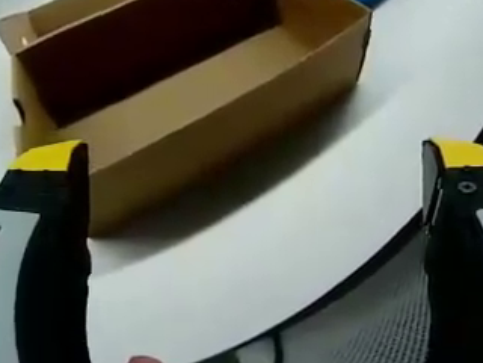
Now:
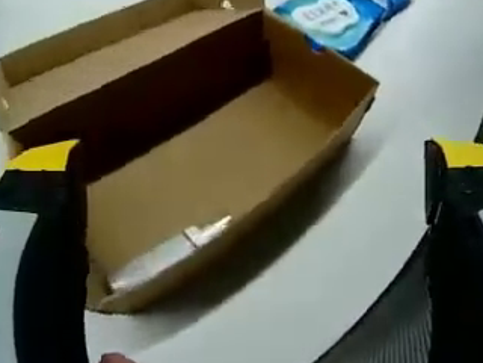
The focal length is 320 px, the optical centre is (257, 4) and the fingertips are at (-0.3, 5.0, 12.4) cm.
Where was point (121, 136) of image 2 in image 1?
[124, 72]
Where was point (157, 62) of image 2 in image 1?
out of view
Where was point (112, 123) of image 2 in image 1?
[117, 55]
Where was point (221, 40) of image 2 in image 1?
out of view
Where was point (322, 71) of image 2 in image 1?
[319, 9]
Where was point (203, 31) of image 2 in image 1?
out of view
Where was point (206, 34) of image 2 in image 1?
out of view
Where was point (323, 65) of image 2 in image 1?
[320, 2]
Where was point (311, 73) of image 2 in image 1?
[311, 11]
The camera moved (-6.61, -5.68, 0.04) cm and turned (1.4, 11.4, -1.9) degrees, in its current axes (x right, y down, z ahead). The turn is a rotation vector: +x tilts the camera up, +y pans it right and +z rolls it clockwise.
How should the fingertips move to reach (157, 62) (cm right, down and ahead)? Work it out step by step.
Same point in image 1: out of view, so can't triangulate
Depth ≈ 27.2 cm
Right of the camera ≈ -8.9 cm
Down from the camera ≈ 5.2 cm
Offset = (right, down, depth) − fingertips = (-8.9, 5.2, 27.2) − (-0.3, 5.0, 12.4) = (-8.6, 0.2, 14.8) cm
If I closed now, would that point be between the fingertips? no
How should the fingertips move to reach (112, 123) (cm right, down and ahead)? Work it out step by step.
Same point in image 1: (117, 55)
Lens distortion: significant, but it mostly cancels in the depth
With the camera's turn undone = (117, 55) rotated by (-1.4, -11.4, 1.9) degrees = (30, 63)
Disparity in x = 30 − 112 = -82 px
Pixels from centre = 30 − 257 = -227 px
Depth = (focal length × move right − pixels from centre × move ahead) / disparity = (320 × (-6.61) − (-227) × 0.04) / (-82) = (-2115.2 − (-9.08)) / (-82) = -2106.12 / (-82) = 25.7 cm
Right of the camera ≈ -13.3 cm
Down from the camera ≈ 10.9 cm
Offset = (right, down, depth) − fingertips = (-13.3, 10.9, 25.7) − (-0.3, 5.0, 12.4) = (-13.0, 5.9, 13.3) cm
If I closed now, would that point be between the fingertips? no
